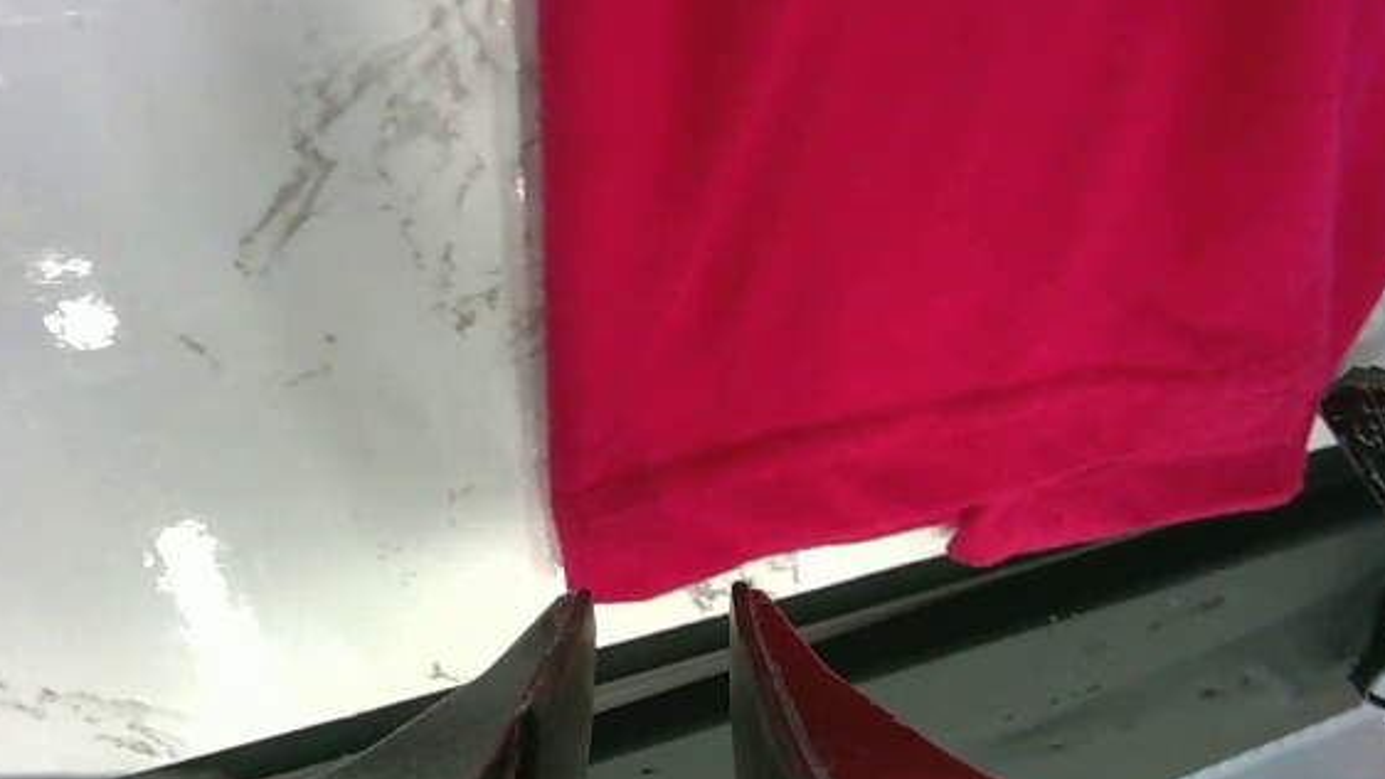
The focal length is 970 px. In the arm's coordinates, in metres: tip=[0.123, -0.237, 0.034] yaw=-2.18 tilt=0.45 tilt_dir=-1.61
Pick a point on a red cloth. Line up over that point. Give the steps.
Red cloth: pixel (984, 215)
Where the gripper would land: (608, 529)
Offset right in the image ≈ 0.066 m
Offset up in the image ≈ 0.046 m
Image right, in the arm's axes = (cos(yaw), sin(yaw)) = (cos(-2.18), sin(-2.18)) = (-0.572, -0.820)
Image up, in the arm's axes = (-sin(yaw), cos(yaw)) = (0.820, -0.572)
Move = offset right × image right + offset up × image up = 0.066 × (-0.572, -0.820) + 0.046 × (0.820, -0.572) = (0.000, -0.080) m
Target = tip + move = (0.123, -0.237) + (0.000, -0.080) = (0.123, -0.317) m
Length of the move = √(0.000² + (-0.080)²) = 0.080 m
Already lined up (within 0.02 m)? 0.080 ≥ 0.02, so no
